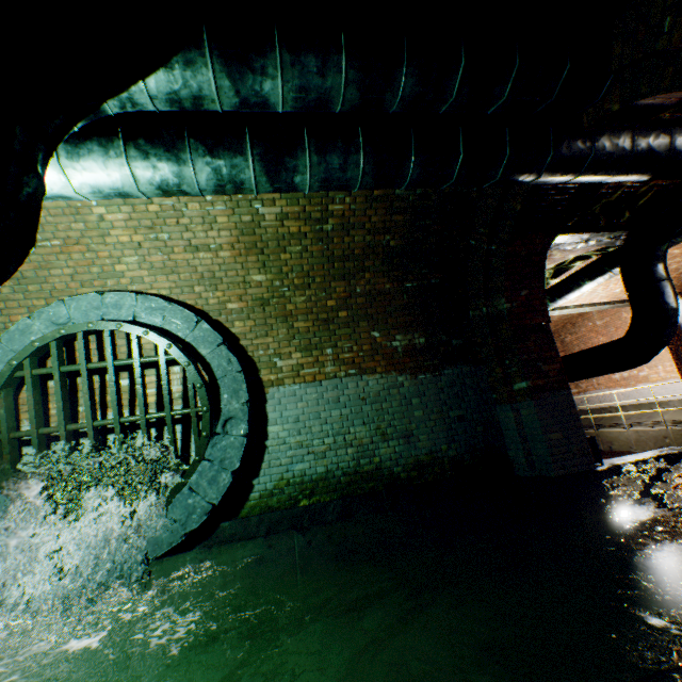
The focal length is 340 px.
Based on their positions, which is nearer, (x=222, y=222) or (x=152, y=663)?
(x=152, y=663)

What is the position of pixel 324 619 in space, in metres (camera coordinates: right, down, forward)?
(-0.15, 2.49, 3.05)

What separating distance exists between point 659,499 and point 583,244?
4.90 metres

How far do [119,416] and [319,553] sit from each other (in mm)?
2952

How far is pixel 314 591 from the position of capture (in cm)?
331

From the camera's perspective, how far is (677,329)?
1228 centimetres

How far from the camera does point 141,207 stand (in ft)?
13.8

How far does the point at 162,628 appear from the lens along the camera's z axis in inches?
121

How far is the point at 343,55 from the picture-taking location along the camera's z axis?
8.59ft

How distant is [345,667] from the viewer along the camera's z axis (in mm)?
2383

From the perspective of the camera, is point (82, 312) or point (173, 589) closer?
point (173, 589)

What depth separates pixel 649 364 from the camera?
12656 mm

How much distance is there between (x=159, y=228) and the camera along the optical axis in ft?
14.5

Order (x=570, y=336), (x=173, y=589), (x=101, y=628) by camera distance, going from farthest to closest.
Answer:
(x=570, y=336), (x=173, y=589), (x=101, y=628)

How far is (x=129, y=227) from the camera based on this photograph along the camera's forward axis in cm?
434

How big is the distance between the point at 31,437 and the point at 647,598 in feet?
21.7

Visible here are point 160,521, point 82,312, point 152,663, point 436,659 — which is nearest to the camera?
point 436,659

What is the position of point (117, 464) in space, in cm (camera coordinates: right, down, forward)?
(-291, 161, 445)

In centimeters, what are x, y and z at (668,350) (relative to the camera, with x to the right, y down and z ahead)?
(1152, 32, 1198)

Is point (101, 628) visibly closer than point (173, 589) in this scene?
Yes

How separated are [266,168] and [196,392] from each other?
2.95 m

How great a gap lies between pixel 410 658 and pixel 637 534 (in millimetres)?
2984

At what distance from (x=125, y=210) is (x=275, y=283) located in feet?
6.69
